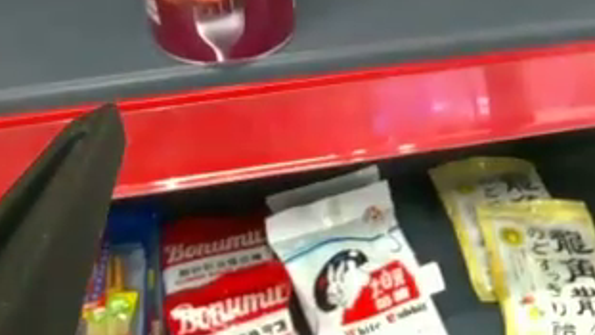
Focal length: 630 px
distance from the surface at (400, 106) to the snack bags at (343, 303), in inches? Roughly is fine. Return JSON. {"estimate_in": 15}
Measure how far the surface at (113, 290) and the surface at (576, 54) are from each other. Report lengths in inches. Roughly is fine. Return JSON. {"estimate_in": 20}
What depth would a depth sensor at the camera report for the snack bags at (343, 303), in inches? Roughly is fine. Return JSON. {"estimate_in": 24}
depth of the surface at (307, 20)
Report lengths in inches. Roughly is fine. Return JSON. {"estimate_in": 11}
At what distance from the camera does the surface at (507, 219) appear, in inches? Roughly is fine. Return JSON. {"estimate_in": 27}
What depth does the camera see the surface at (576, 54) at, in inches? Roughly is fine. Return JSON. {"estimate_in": 11}
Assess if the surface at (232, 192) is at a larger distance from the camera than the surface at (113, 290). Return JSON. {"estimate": true}
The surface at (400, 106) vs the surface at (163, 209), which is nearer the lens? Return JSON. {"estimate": "surface at (400, 106)"}
